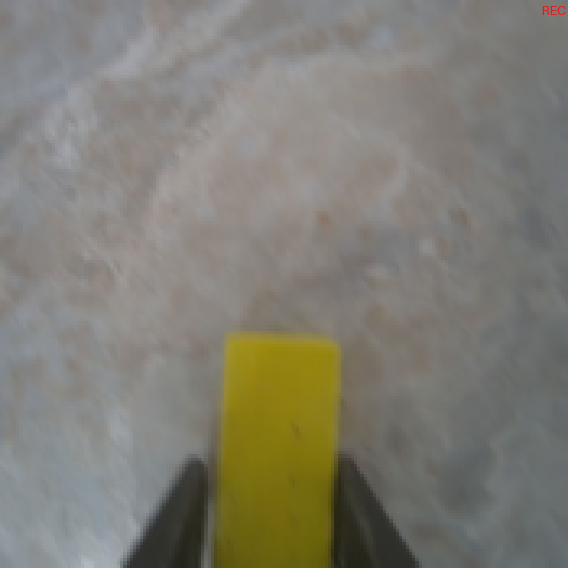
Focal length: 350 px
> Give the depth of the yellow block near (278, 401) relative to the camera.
8.8 centimeters
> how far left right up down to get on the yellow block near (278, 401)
right: 0.2 centimeters / up: 2.2 centimeters
